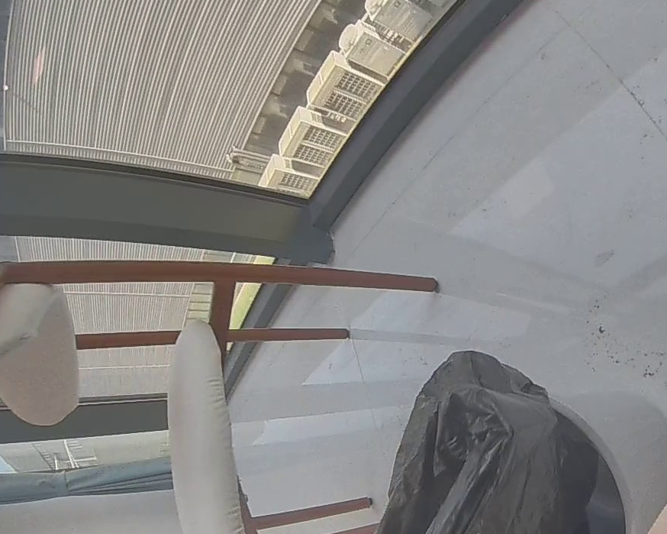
Seen from the camera, the spot at pixel (201,162) lies at a depth of 1038 mm.
Seen from the camera, the spot at pixel (412,200) lies at a depth of 855 mm.
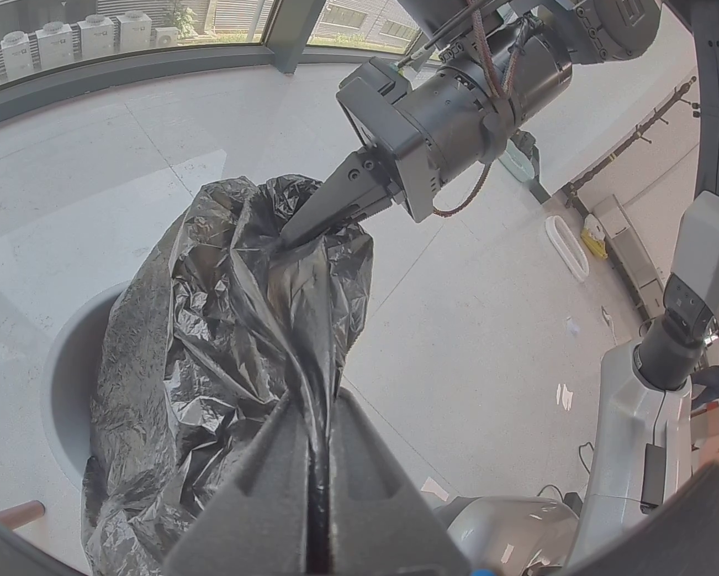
Seen from the camera, the spot at pixel (57,367) lies at a depth of 157 mm.
Seen from the camera, the spot at pixel (226,71) lies at a depth of 753 mm.
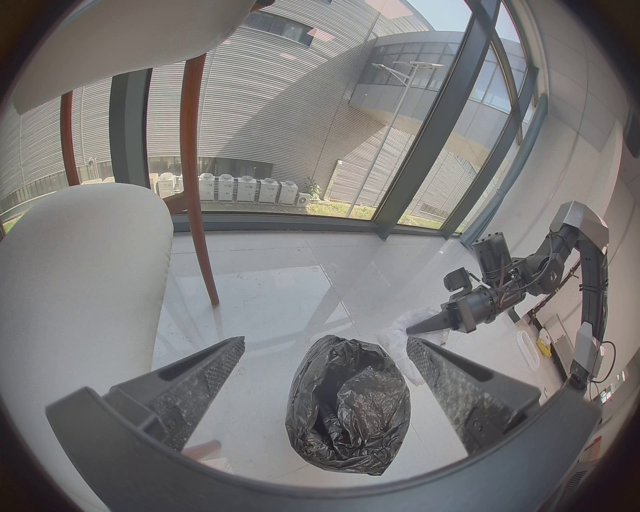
Seen from the camera, the spot at pixel (316,129) lies at a depth of 700 mm.
Seen from the camera, the spot at pixel (433,152) lies at a depth of 862 mm.
